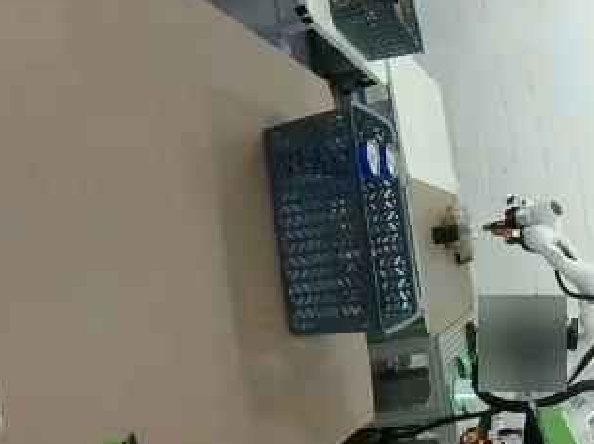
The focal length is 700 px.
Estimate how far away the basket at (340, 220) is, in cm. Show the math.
Real size: about 27.2 cm
Edges: (326, 113), (356, 330)
Size in pixels = sqrt((356 - 326)^2 + (330 - 113)^2) = 219 px
Depth = focal length * real size / size in pixels = 700 * 27.2 / 219 = 86.9 cm
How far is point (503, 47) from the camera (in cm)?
470.6
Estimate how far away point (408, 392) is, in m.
2.908
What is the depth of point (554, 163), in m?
4.557
